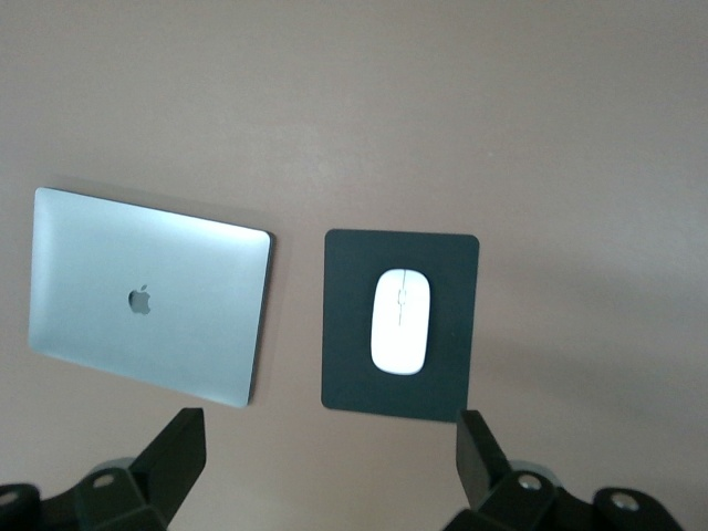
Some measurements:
<question>Distance the end effector must still advance to draw even with the laptop?</question>
<answer>About 34.1 cm, forward only.</answer>
<question>Could you work out the full three-part move from my fingertips to the white mouse?</question>
<answer>Estimate: 5.6 cm to the right, 0.8 cm up and 27.8 cm forward.</answer>
<question>Left/right offset of the laptop with respect to the end effector?</question>
<answer>Close to 24.0 cm to the left.</answer>
